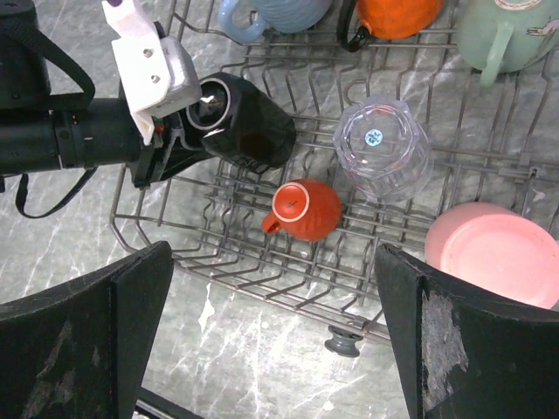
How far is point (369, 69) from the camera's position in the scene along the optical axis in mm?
371

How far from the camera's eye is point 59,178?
0.567 metres

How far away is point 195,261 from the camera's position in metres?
0.440

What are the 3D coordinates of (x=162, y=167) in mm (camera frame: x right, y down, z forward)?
(-113, -37, 314)

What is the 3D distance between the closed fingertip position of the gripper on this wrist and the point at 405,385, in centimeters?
7.1

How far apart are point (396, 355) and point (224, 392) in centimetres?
35.1

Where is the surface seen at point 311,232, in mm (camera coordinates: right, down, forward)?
(25, 25, 334)

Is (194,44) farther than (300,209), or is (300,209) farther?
(194,44)

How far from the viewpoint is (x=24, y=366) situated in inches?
2.44

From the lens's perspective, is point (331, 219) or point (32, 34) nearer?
point (32, 34)

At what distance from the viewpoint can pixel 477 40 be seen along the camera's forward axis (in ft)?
0.974

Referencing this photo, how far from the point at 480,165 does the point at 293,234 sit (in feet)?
0.619

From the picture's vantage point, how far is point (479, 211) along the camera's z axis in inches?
8.50

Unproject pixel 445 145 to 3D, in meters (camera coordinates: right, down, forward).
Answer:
(0.156, -0.060, 0.334)

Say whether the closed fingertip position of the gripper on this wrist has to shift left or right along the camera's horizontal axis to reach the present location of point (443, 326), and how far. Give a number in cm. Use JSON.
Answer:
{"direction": "right", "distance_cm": 4.4}

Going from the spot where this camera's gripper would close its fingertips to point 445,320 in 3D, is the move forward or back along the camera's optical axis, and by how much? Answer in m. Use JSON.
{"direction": "back", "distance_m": 0.062}

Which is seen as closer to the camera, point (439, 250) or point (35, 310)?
point (35, 310)

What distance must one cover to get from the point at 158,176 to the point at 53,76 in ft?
1.463

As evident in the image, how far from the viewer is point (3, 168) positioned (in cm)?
24.2

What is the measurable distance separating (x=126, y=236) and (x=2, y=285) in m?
0.325

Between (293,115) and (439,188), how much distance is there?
0.178 metres

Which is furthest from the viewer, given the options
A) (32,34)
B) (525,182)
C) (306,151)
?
(306,151)

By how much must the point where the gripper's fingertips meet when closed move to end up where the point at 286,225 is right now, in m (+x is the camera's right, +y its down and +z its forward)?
(0.003, 0.001, 0.177)

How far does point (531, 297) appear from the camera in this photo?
181 millimetres

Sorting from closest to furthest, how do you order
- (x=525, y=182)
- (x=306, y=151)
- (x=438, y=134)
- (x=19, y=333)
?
(x=19, y=333) < (x=525, y=182) < (x=438, y=134) < (x=306, y=151)

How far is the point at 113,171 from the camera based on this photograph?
1.695 ft
